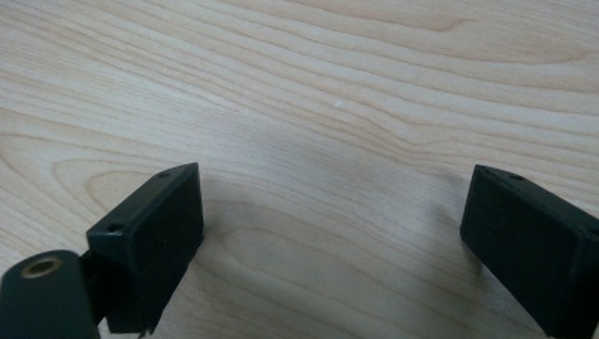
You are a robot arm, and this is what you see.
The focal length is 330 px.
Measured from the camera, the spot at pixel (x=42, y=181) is 11.2 cm away.
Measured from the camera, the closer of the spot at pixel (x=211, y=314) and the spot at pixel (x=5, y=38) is the spot at pixel (x=211, y=314).
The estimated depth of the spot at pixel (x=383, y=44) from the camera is 13.9 cm.
